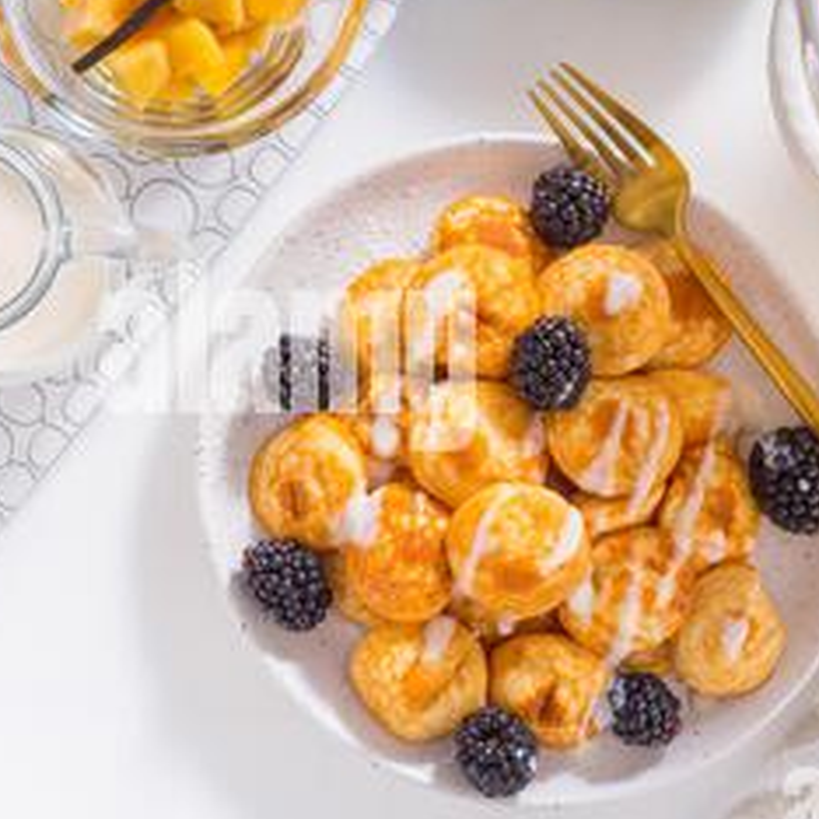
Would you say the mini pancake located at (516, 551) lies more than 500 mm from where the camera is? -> yes
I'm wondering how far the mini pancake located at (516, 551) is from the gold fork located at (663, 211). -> Close to 105 mm.
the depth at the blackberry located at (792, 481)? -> It's about 805 mm away.
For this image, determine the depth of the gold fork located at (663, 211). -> It's about 805 mm away.
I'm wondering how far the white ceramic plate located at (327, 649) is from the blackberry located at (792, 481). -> 141 mm
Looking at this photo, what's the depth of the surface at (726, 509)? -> It's about 811 mm away.
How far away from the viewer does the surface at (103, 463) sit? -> The depth is 845 mm.
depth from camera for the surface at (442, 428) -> The surface at (442, 428) sits about 801 mm away.
